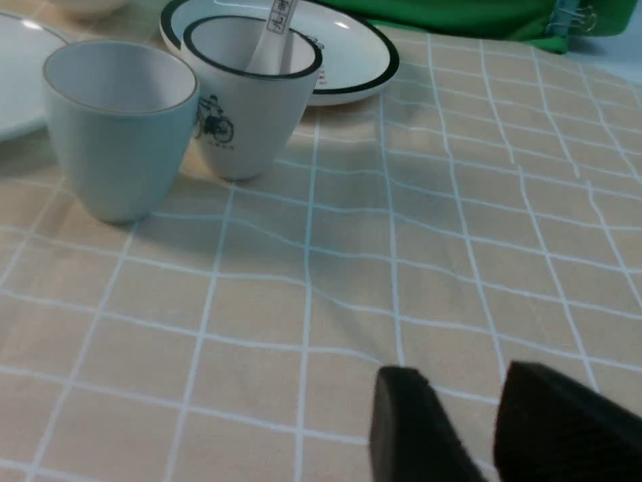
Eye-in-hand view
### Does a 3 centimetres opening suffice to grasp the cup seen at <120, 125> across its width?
nope

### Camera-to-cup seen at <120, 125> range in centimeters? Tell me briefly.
About 27.2 centimetres.

